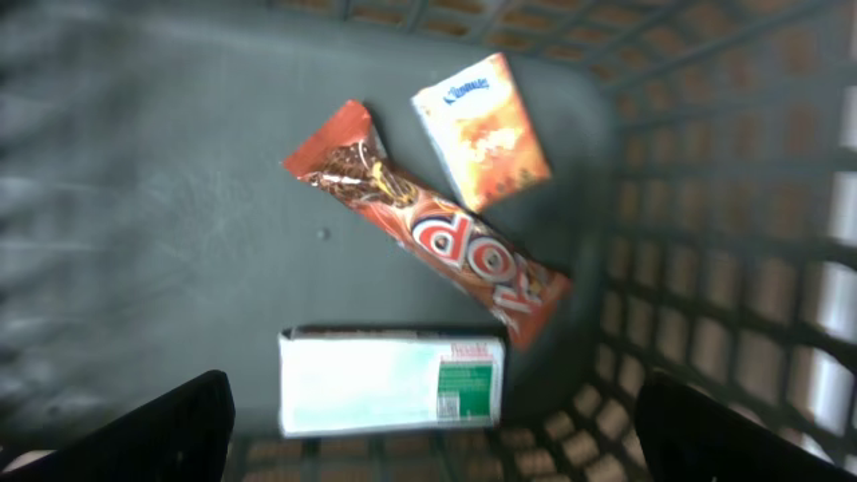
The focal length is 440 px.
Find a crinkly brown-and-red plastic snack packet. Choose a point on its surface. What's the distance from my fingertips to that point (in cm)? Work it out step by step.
Where the fingertips would meet: pixel (427, 395), depth ≈ 9.5 cm
Crinkly brown-and-red plastic snack packet: pixel (338, 162), depth ≈ 22.3 cm
Ahead = object depth - fingertip depth = 22.3 - 9.5 = 12.8 cm
Right of the fingertips ≈ -4.7 cm
Down from the fingertips ≈ -7.4 cm
Total distance = √(ahead² + right² + down²) = √(12.8² + (-4.7)² + (-7.4)²) = 15.5 cm
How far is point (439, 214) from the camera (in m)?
0.238
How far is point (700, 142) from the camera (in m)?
0.220
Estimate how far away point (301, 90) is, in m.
0.238
